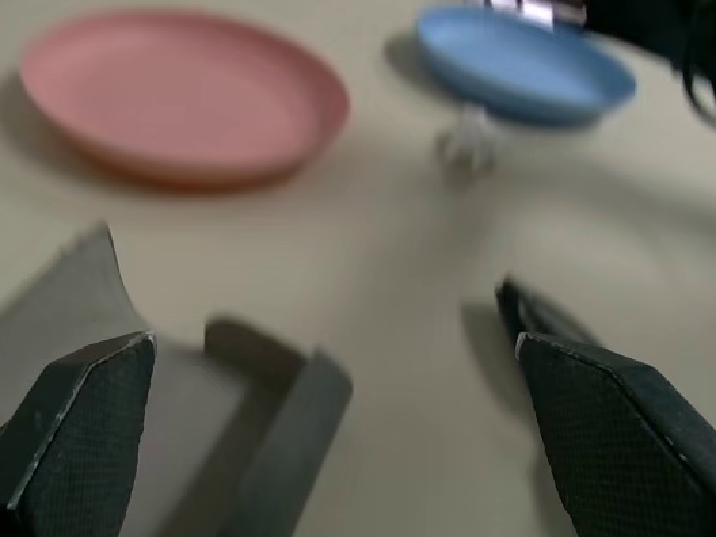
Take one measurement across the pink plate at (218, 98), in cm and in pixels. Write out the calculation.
Physical span ≈ 17.9 cm
Opposite edges: (31, 98), (347, 98)
Span in pixels = 347 − 31 = 316 px
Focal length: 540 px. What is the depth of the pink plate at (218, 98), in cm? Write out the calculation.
Distance = focal length × physical span / span in pixels = 540 × 17.9 / 316 = 30.6 cm
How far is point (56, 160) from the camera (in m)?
0.270
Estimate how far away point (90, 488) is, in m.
0.071
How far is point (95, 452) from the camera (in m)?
0.073
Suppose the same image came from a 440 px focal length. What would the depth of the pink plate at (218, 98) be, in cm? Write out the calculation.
Distance = focal length × physical span / span in pixels = 440 × 17.9 / 316 = 24.9 cm
